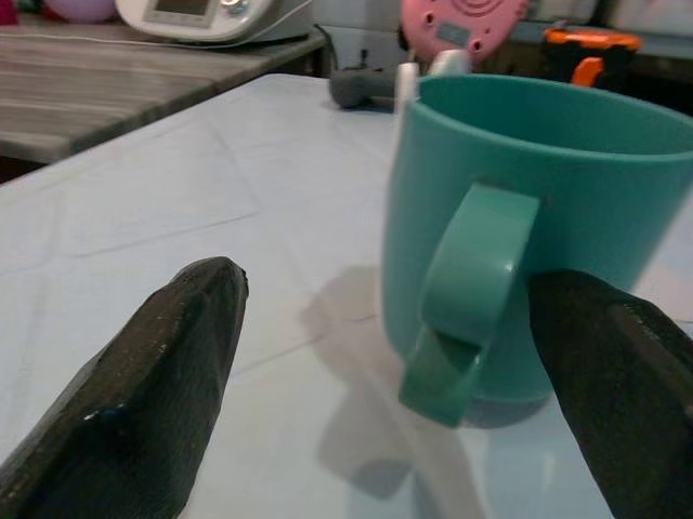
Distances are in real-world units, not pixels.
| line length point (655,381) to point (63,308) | 194 millimeters |
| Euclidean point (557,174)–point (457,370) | 45 millimeters |
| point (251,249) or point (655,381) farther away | point (251,249) |
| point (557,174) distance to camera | 89 millimeters |
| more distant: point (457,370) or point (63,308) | point (63,308) |
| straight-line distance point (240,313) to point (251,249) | 122 millimeters |
